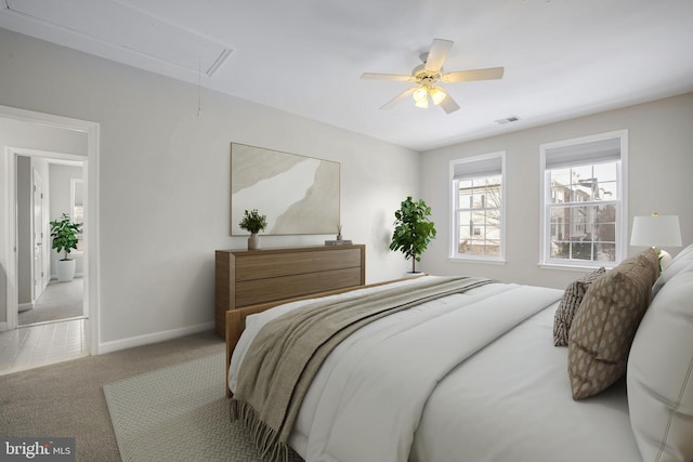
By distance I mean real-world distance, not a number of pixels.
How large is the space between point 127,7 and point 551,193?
5.04 metres

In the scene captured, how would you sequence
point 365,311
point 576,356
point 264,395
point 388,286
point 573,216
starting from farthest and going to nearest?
point 573,216 → point 388,286 → point 365,311 → point 264,395 → point 576,356

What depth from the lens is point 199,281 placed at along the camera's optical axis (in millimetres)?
3443

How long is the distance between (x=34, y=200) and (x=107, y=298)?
285 centimetres

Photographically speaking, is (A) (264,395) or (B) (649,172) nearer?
(A) (264,395)

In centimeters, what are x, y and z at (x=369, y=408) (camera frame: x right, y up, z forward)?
(8, -62, 112)

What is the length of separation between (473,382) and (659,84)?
4.04m

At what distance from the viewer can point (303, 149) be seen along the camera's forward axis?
432 cm

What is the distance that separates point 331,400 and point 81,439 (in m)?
1.52

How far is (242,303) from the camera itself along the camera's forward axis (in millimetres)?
3225

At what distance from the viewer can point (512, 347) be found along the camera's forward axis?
55.0 inches

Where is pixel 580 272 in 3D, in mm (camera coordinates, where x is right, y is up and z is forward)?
(3025, -531, 4133)

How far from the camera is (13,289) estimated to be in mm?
3480

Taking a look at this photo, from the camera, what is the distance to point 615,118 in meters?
3.90

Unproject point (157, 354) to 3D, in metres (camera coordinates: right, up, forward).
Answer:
(-1.68, -1.10, 2.85)

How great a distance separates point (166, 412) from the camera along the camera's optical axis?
1.97 metres

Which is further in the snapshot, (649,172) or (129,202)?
(649,172)

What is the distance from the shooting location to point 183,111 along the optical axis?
331cm

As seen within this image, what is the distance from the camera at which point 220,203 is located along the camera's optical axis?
358 centimetres

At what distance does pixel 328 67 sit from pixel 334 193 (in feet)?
6.38

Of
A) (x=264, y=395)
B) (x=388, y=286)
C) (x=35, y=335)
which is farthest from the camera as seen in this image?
(x=35, y=335)

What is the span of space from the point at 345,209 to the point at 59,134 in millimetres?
3803

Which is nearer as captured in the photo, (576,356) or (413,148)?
(576,356)
